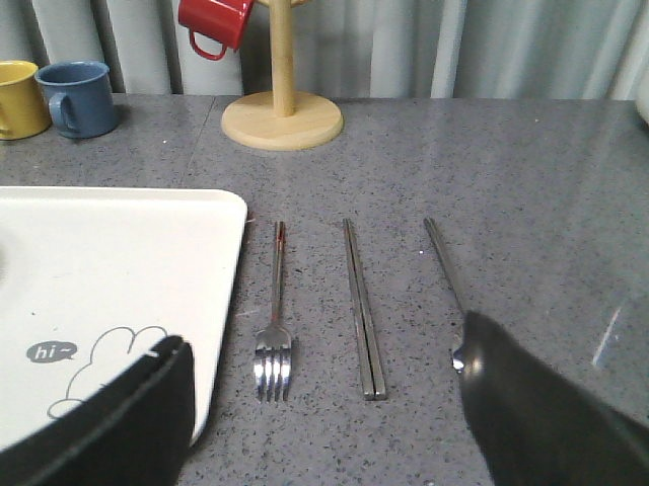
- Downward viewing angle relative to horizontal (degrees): 39
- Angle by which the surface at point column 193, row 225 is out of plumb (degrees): 90
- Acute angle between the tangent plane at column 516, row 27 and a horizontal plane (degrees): 87
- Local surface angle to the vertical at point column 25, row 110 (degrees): 1
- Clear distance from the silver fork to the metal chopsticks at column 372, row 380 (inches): 2
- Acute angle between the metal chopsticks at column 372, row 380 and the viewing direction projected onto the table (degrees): 5
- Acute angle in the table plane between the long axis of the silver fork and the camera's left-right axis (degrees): 87
